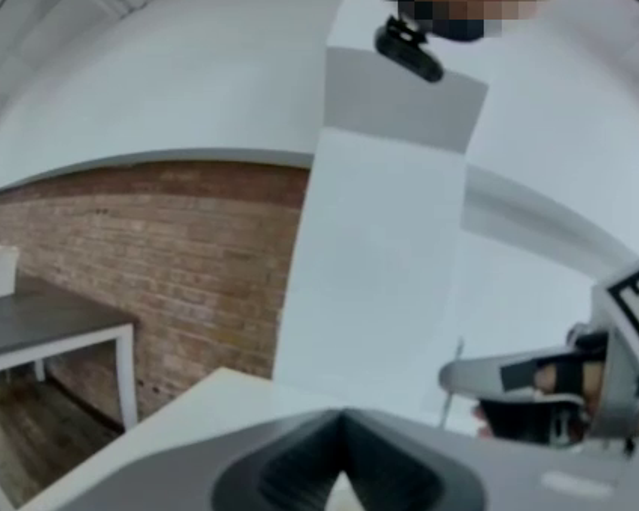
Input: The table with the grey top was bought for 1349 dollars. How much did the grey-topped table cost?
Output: The grey-topped table cost 1349 dollars.
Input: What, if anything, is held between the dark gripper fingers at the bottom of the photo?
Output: The gripper doesn't appear to be holding anything.
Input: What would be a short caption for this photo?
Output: Wrist camera view of a bright workspace
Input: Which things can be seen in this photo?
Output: There is a brick wall, a white pillar, a grey-topped table, a white surface, a wooden floor, dark gripper fingers and another grey and black device held by a hand.
Input: How far apart, point to point, are pixel column 232, row 115 and pixel column 385, row 142? I need it in centimeters. No need to be exact. Just the number.
Output: 50
